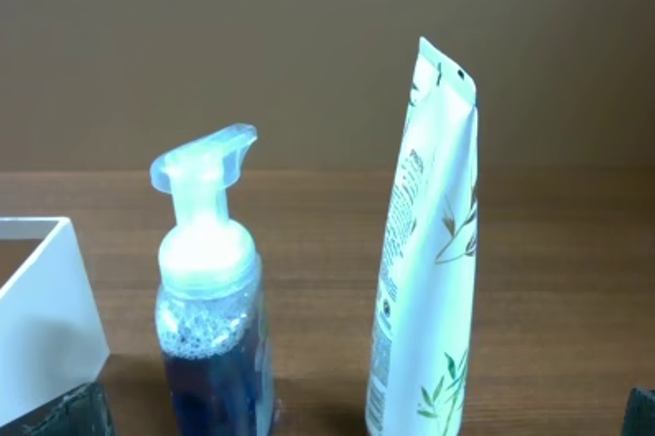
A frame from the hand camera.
Prompt: fingers to the pump bottle at (211, 318) how far
Answer in cm. Leave out the unit.
Response: 15.2

